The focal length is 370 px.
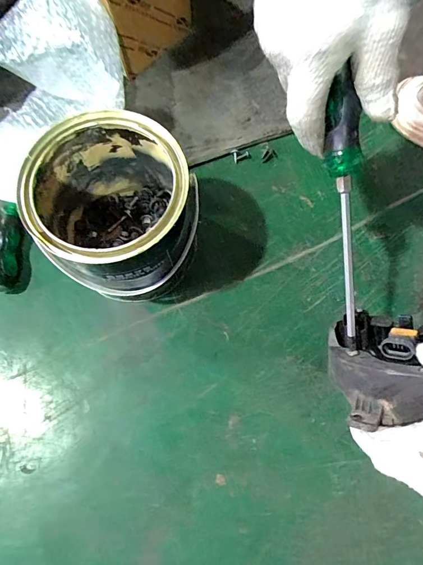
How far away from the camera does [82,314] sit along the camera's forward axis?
468 mm

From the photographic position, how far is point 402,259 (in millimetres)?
486

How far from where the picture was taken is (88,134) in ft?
1.289

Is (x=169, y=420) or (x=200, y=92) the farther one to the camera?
(x=200, y=92)

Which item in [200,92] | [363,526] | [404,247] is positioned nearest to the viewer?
[363,526]

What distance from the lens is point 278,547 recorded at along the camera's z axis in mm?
396

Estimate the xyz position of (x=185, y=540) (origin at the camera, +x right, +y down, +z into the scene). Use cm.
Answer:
(-2.8, 27.3, 39.7)

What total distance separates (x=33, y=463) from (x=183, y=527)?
0.180 metres

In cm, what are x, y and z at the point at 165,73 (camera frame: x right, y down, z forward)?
(-6.9, -31.0, 55.6)

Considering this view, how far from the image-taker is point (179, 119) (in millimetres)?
539

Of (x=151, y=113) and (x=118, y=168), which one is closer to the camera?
(x=118, y=168)

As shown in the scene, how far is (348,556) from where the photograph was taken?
1.298ft

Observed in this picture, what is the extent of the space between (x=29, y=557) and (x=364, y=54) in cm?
53.9

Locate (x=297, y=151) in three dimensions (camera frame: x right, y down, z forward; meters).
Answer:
(0.122, -0.185, 0.531)

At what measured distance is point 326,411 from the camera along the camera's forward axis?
435 mm

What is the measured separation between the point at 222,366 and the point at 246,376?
3.1 centimetres

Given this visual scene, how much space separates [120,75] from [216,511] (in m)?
0.510

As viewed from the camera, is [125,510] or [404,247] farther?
[404,247]

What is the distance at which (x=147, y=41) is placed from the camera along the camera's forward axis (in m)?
0.526

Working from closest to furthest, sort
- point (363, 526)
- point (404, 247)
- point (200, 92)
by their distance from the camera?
point (363, 526) → point (404, 247) → point (200, 92)

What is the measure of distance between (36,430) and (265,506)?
0.270 metres

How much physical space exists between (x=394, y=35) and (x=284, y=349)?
329 millimetres

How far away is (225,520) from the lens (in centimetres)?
40.3
